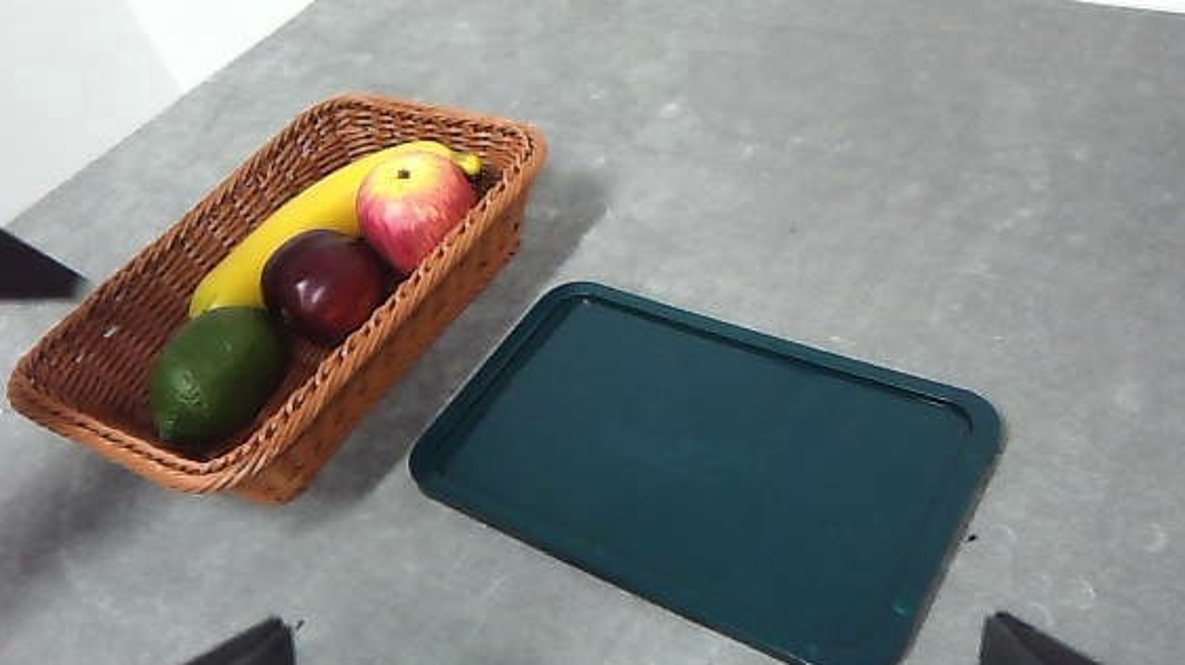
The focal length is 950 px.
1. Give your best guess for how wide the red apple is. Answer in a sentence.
To grasp the red apple, the gripper must open about 6.7 centimetres.
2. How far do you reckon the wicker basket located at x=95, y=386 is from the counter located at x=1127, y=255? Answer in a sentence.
A straight line from the wicker basket to the counter would be 57.7 centimetres long.
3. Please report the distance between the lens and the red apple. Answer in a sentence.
From the viewpoint of this photo, the red apple is 53.5 centimetres away.
